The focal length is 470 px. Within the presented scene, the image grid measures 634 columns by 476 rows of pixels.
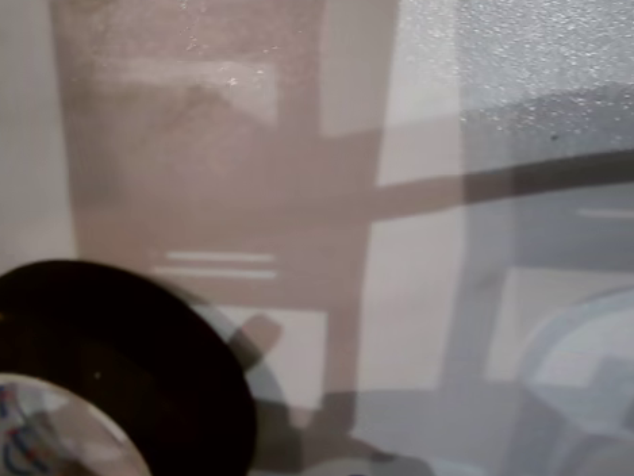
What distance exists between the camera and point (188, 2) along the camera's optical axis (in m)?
0.098

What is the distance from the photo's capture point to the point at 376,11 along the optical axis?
91mm

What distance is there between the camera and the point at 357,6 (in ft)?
0.301

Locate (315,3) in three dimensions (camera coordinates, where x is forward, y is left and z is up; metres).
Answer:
(0.093, 0.000, 0.046)

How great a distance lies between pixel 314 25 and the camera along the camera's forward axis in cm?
9.4

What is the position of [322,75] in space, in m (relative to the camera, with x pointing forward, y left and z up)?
(0.098, -0.001, 0.034)

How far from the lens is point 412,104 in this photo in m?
0.096

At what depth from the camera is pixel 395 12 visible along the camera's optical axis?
0.091m

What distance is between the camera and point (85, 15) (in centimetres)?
10.3

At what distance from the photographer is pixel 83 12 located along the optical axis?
10.3 cm

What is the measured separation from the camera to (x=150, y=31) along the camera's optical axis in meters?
0.101
